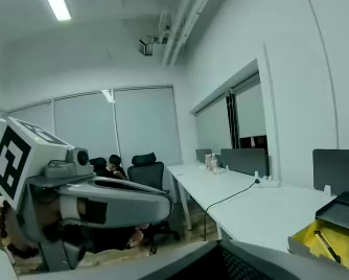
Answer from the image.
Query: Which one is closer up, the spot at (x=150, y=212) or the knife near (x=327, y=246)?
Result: The spot at (x=150, y=212) is the nearer one.
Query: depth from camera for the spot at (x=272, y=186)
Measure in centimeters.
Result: 87.6 centimeters, roughly.
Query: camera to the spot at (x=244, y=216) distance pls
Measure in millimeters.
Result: 601 millimeters from the camera.
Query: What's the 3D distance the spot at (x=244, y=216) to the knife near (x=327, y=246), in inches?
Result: Just about 14.9 inches.
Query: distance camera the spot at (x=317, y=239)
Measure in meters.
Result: 0.298 meters or so.
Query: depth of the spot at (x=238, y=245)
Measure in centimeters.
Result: 8.2 centimeters.
